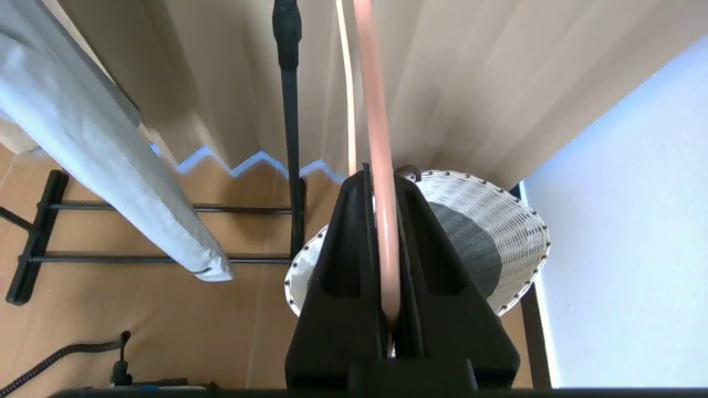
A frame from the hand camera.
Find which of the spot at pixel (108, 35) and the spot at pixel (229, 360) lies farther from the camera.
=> The spot at pixel (229, 360)
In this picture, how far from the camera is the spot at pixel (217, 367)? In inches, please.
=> 37.1 inches
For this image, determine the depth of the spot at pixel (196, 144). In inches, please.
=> 45.1 inches
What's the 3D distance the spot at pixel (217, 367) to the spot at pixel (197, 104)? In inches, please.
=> 26.8 inches
